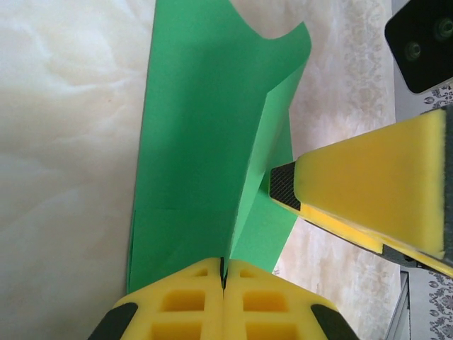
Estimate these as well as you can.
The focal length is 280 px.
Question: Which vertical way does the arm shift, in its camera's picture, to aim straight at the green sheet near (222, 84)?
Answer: I'd say up.

